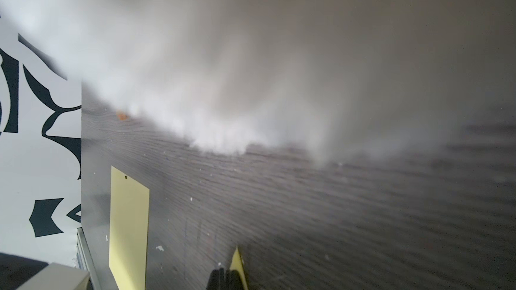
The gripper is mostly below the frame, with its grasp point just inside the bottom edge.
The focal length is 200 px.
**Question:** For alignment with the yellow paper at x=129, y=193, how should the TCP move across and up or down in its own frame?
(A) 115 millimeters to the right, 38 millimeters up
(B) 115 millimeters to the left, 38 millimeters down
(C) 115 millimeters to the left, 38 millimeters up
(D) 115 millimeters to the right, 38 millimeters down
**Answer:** (B) 115 millimeters to the left, 38 millimeters down

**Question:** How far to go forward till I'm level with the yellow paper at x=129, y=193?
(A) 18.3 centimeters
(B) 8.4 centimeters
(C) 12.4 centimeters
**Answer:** (C) 12.4 centimeters

